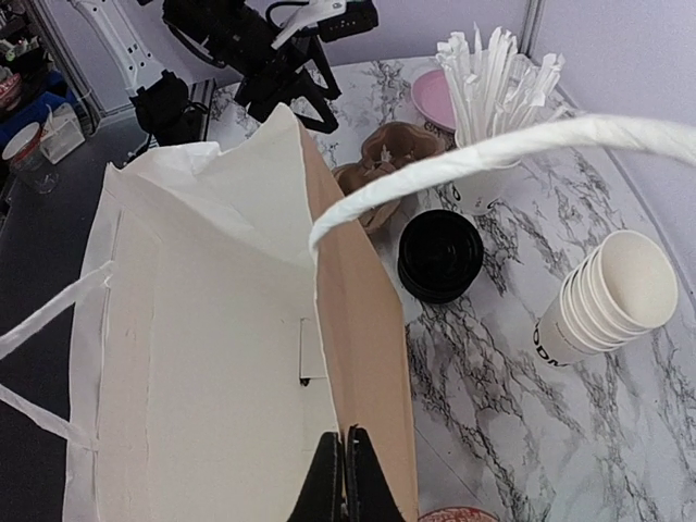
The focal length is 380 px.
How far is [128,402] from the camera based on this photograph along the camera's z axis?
0.185 meters

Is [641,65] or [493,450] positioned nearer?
[493,450]

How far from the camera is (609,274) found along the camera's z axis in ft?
0.868

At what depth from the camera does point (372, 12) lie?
27.2 centimetres

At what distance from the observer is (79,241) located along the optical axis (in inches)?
20.89

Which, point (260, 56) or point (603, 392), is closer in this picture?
point (260, 56)

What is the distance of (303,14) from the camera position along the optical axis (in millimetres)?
281

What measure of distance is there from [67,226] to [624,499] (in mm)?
922

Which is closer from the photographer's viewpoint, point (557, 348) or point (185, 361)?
point (185, 361)

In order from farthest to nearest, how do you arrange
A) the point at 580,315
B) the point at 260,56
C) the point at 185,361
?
the point at 260,56, the point at 580,315, the point at 185,361

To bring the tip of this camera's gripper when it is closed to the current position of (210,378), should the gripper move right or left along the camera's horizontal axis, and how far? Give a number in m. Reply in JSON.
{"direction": "left", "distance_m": 0.086}

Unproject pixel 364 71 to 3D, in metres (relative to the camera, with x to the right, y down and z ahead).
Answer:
(0.051, -0.374, 0.687)

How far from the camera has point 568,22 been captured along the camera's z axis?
562mm

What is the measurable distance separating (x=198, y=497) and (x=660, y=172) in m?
0.721

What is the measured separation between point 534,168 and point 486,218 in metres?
0.144

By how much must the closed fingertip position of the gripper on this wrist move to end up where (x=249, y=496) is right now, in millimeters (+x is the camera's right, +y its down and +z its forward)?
(-63, 113, 125)

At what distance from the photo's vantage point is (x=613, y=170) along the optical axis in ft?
1.702

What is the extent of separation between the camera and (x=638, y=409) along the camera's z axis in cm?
33.0

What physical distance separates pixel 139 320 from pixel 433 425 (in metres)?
0.303

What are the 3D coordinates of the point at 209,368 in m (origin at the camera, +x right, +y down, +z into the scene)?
(-0.086, 0.072, 0.231)

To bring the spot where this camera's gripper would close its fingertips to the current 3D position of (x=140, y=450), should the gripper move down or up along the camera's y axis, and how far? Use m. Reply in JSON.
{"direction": "down", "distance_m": 0.062}

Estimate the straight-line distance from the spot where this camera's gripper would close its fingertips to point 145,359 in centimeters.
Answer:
15.8

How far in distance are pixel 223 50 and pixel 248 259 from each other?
19.9 centimetres

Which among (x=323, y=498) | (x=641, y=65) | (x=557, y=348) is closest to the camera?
(x=323, y=498)

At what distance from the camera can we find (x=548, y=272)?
436 mm

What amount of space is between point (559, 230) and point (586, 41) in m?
0.419

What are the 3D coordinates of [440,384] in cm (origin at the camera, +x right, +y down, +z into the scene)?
(11.0, 13.6, 38.1)
